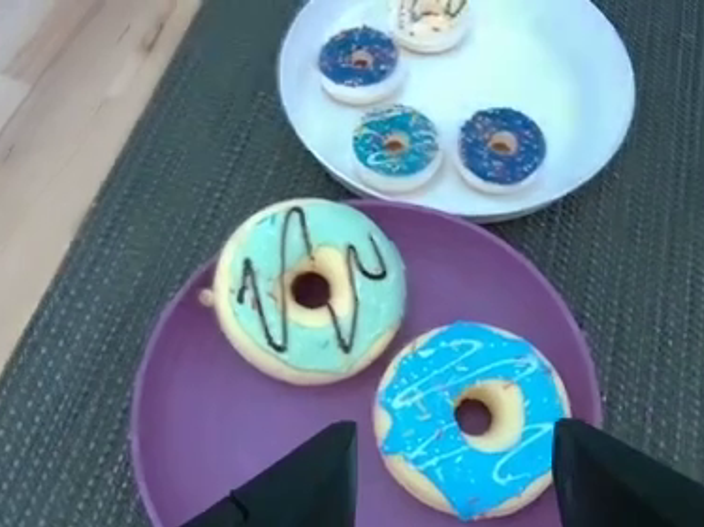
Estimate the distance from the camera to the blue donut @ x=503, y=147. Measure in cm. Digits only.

32.2

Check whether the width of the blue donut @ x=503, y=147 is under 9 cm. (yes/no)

Yes.

